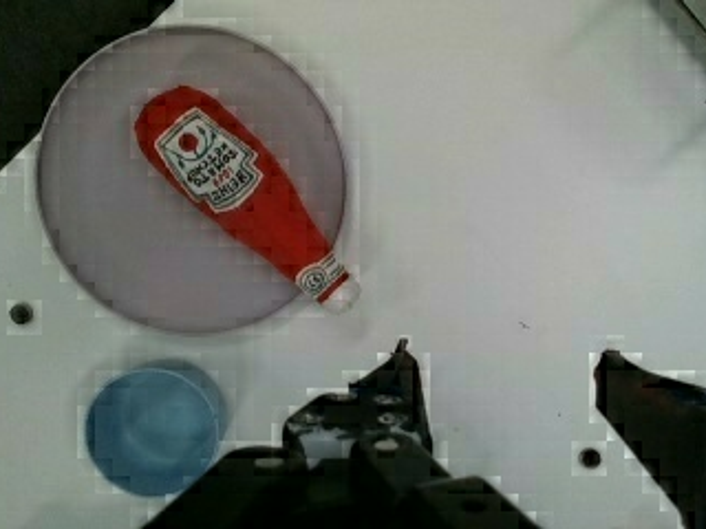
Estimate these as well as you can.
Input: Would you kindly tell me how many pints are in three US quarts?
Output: 6 pints
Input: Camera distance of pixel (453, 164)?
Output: Approx. 539 millimeters.
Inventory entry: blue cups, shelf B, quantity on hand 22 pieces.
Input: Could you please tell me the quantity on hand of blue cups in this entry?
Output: The entry lists 22 pieces on hand.
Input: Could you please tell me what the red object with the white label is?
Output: It is a ketchup bottle, possibly a toy or replica.
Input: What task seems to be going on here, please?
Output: A robot gripper seems to be handling tabletop items, perhaps placing something on or taking it off the round plate.
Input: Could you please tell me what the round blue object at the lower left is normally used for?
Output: Holding drinks or other contents
